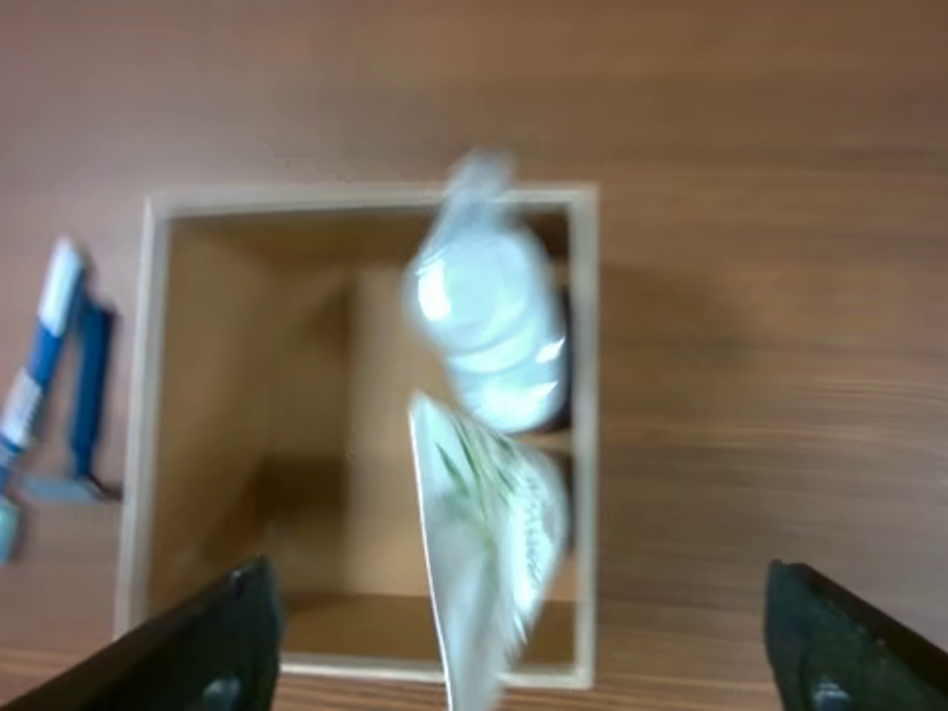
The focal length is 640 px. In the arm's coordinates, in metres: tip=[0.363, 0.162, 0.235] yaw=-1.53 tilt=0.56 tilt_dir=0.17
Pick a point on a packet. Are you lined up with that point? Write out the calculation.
Packet: pixel (490, 482)
Where the gripper would land: (571, 496)
Gap right in the picture ≈ -0.020 m
Gap up in the picture ≈ 0.010 m
Picture right, in the arm's axes = (cos(yaw), sin(yaw)) = (cos(-1.53), sin(-1.53)) = (0.041, -0.999)
Picture up, in the arm's axes = (-sin(yaw), cos(yaw)) = (0.999, 0.041)
Move = gap right × picture right + gap up × picture up = -0.020 × (0.041, -0.999) + 0.010 × (0.999, 0.041) = (0.009, 0.020) m
New position = tip + move = (0.363, 0.162) + (0.009, 0.020) = (0.372, 0.182) m
Length of the move = √(0.009² + 0.020²) = 0.022 m
Lined up (within 0.02 m)? 0.022 ≥ 0.02, so no
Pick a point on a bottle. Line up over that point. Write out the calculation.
Bottle: pixel (480, 299)
Where the gripper would land: (571, 496)
Gap right in the picture ≈ -0.024 m
Gap up in the picture ≈ 0.063 m
Picture right, in the arm's axes = (cos(yaw), sin(yaw)) = (cos(-1.53), sin(-1.53)) = (0.041, -0.999)
Picture up, in the arm's axes = (-sin(yaw), cos(yaw)) = (0.999, 0.041)
Move = gap right × picture right + gap up × picture up = -0.024 × (0.041, -0.999) + 0.063 × (0.999, 0.041) = (0.062, 0.027) m
New position = tip + move = (0.363, 0.162) + (0.062, 0.027) = (0.425, 0.189) m
Length of the move = √(0.062² + 0.027²) = 0.068 m
Lined up already (within 0.02 m)? 0.068 ≥ 0.02, so no
